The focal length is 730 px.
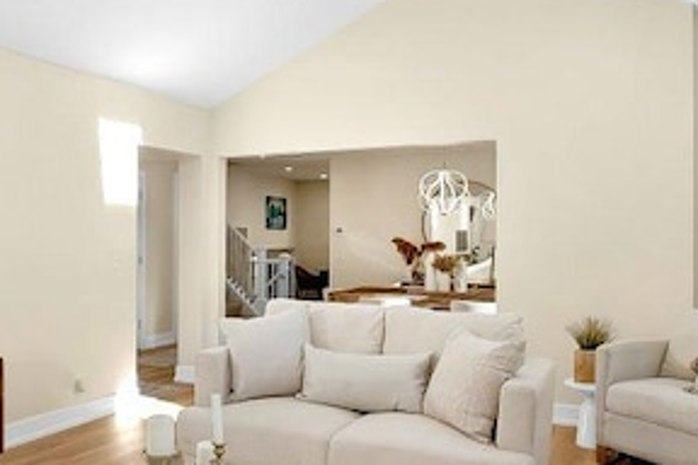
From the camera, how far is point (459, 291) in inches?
250

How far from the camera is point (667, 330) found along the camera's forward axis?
5.00 metres

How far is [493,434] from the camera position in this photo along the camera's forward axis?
306cm

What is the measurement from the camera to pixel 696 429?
12.7 ft

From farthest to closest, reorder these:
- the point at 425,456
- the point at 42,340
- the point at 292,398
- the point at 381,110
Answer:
the point at 381,110
the point at 42,340
the point at 292,398
the point at 425,456

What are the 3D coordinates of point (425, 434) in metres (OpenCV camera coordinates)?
(0.29, 0.82, 3.04)

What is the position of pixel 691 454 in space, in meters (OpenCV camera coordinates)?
(1.65, 1.09, 3.87)

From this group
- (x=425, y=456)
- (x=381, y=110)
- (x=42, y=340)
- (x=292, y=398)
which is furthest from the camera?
(x=381, y=110)

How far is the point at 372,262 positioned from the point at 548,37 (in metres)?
4.05

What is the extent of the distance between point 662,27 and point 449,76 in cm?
137

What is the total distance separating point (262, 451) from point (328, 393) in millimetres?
464

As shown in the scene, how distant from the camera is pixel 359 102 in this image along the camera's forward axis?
18.9 ft

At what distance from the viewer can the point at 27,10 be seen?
3.92 metres

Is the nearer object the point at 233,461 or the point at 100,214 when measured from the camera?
the point at 233,461

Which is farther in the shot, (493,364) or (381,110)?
(381,110)

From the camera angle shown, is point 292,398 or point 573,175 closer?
point 292,398

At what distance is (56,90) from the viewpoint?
460 cm

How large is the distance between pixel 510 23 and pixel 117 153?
2936 millimetres

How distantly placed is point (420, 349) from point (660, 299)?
2.15 metres

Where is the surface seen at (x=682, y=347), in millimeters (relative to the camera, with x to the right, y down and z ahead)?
(1853, 653, 4469)

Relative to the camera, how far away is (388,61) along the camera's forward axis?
5671 millimetres

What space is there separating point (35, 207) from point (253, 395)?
2.01 meters

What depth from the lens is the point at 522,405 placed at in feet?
9.58
